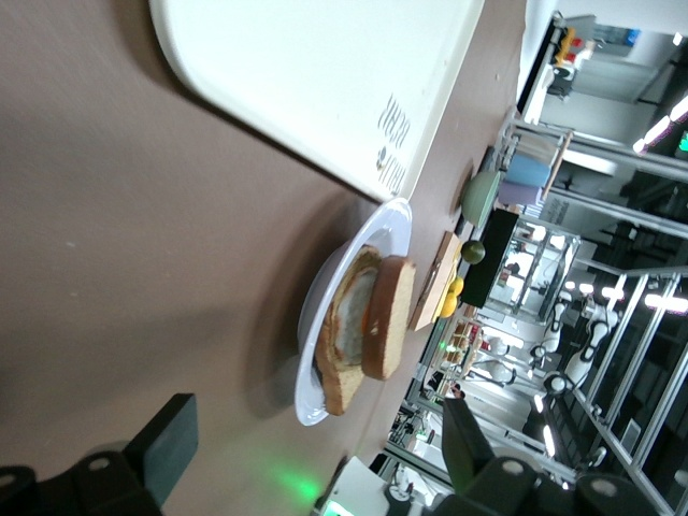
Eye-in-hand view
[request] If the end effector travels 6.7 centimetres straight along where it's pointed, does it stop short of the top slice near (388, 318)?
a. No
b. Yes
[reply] b.
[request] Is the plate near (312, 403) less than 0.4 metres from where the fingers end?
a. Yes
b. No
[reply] a.
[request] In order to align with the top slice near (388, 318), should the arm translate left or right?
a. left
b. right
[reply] b.
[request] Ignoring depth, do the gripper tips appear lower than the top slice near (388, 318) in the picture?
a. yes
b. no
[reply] a.
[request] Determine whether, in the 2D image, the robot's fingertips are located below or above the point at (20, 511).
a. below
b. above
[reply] b.
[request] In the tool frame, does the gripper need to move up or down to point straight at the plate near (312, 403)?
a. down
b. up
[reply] a.
